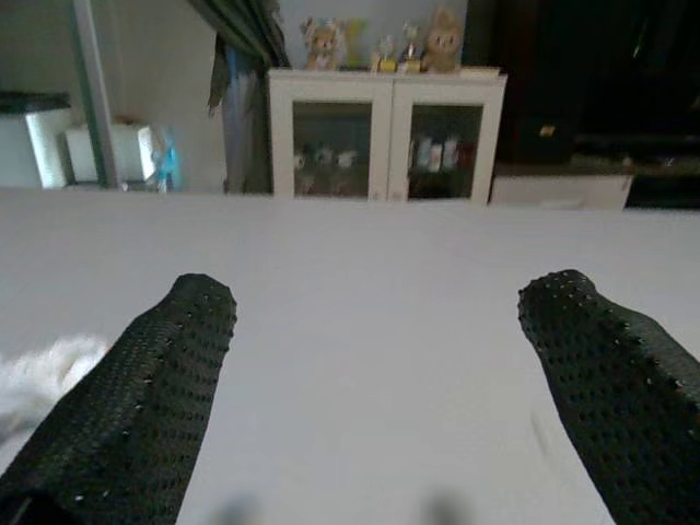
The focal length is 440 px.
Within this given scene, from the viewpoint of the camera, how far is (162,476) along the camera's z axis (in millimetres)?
67

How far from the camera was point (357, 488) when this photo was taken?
0.186 metres

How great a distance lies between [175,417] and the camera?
7.1 centimetres

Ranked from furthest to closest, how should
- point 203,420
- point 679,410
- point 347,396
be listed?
1. point 347,396
2. point 203,420
3. point 679,410

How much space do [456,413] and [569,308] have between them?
6.22 inches

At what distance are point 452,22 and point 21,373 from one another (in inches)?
53.95

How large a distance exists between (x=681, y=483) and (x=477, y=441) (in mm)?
160

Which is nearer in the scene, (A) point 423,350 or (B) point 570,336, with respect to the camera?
(B) point 570,336

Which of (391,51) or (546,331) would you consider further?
(391,51)

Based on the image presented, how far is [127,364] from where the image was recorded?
6.5cm

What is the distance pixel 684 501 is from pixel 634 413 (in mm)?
12

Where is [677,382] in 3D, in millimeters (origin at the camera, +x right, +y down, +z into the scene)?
(47, 18, 62)

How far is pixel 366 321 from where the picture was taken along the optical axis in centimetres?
30.9

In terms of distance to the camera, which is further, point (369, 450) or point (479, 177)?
point (479, 177)

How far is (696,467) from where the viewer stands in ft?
0.193

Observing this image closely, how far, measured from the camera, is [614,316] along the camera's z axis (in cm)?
7.7

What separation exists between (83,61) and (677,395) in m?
1.493

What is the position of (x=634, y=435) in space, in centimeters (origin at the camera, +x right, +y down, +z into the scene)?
(4.5, 2.8, 6.9)

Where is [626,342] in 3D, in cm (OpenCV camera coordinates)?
(4.5, 1.4, 7.2)

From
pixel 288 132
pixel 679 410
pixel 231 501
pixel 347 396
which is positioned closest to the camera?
pixel 679 410

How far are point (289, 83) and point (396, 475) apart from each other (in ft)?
3.354

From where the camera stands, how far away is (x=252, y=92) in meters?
1.306

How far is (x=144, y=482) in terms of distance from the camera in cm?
6.3
